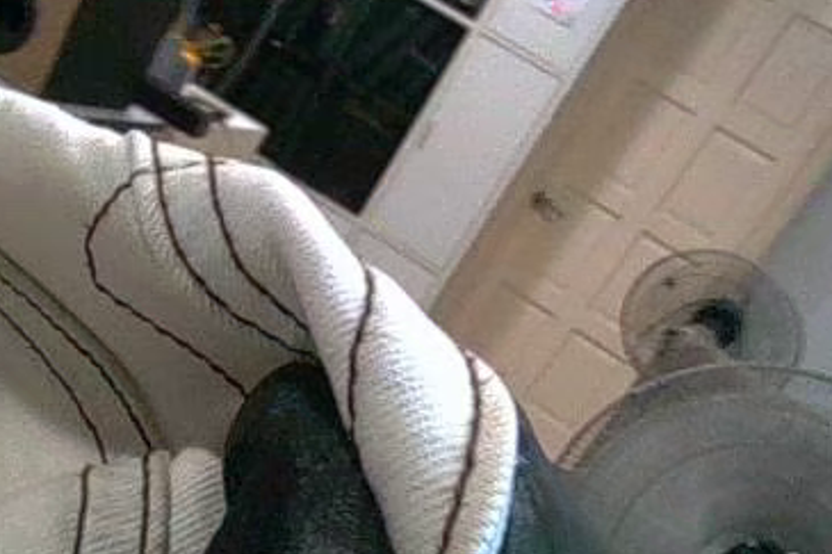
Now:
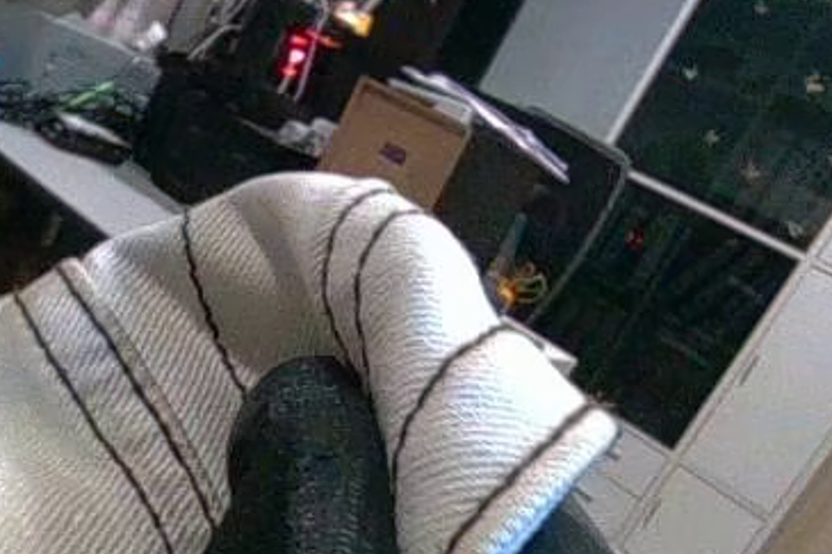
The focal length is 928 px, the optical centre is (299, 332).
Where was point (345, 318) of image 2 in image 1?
moved
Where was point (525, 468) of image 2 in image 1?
on the gripper
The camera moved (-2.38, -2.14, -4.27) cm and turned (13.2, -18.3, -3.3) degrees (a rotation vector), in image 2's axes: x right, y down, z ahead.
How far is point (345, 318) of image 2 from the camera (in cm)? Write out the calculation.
Match in image 1: it moved, so can't triangulate
Estimated depth ≈ 9.0 cm
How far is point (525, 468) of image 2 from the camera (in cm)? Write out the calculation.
Match in image 1: it moves with the camera, so can't triangulate
Estimated depth ≈ 6.3 cm
